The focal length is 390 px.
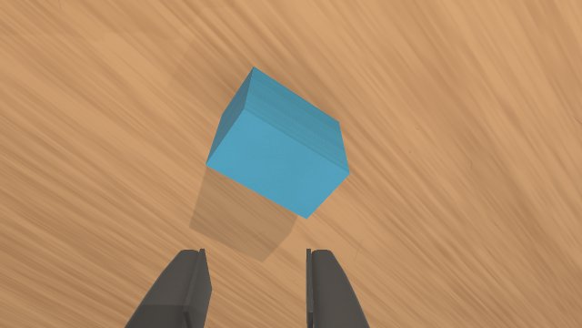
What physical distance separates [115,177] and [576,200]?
0.803 ft

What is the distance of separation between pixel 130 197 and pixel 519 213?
8.34 inches

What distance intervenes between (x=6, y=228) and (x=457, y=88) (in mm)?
250

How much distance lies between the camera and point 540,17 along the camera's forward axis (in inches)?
6.26

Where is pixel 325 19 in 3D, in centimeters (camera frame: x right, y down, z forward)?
(1.4, -5.8, 15.9)

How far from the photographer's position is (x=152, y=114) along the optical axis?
183 millimetres

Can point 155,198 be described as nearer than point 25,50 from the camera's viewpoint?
No

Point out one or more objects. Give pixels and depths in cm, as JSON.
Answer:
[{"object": "block", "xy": [279, 146], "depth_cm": 14.3}]

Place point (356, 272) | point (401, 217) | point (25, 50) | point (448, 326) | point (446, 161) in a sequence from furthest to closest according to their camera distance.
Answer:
point (448, 326), point (356, 272), point (401, 217), point (446, 161), point (25, 50)

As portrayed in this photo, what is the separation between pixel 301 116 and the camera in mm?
162

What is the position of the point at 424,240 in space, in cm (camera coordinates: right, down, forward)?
(7.7, 4.4, 22.7)

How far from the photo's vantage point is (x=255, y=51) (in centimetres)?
16.7

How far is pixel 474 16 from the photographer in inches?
6.25

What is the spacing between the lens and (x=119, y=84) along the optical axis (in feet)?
0.574

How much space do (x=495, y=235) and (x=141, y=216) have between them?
200 millimetres

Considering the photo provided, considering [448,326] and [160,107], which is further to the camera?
[448,326]

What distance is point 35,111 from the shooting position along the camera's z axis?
0.182 meters

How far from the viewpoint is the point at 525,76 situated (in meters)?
0.173
